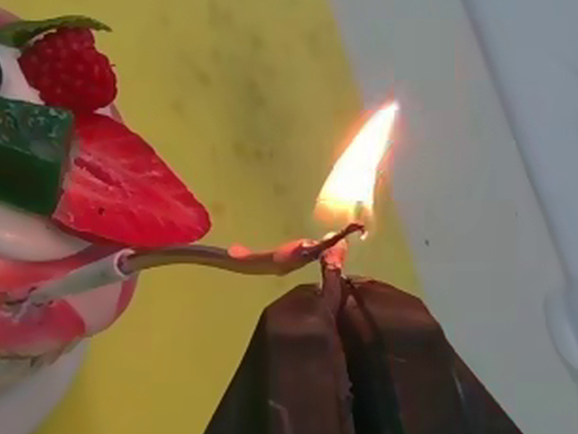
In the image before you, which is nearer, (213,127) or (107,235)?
(107,235)

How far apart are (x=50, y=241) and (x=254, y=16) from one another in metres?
0.26

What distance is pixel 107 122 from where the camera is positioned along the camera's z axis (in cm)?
15.6

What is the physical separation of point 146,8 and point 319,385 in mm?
271

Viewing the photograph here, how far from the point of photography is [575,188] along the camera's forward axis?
633mm

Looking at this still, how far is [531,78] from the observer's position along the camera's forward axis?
0.66 meters

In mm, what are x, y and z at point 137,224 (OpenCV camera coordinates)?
(-30, 2, 147)

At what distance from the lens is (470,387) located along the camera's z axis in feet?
0.24

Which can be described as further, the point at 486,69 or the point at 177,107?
the point at 486,69

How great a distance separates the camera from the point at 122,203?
146mm

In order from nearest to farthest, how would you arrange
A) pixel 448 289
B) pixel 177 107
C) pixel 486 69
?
pixel 177 107, pixel 448 289, pixel 486 69

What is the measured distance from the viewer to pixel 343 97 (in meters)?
0.41

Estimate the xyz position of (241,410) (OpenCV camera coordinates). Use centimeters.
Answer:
(-0.5, 1.9, 7.1)

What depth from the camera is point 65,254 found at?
14.2cm

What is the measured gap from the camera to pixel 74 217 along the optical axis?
139 millimetres

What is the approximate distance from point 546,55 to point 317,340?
64.3 centimetres

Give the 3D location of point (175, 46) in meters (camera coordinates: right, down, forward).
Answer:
(-0.049, -0.073, 0.317)

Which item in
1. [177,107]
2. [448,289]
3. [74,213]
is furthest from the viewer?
[448,289]

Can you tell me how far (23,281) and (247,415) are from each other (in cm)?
8.2

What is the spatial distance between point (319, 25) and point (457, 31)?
0.27m

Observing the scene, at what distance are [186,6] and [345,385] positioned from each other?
0.29 meters

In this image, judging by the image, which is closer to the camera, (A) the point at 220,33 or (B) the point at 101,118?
(B) the point at 101,118

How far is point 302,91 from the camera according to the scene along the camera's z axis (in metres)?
0.38
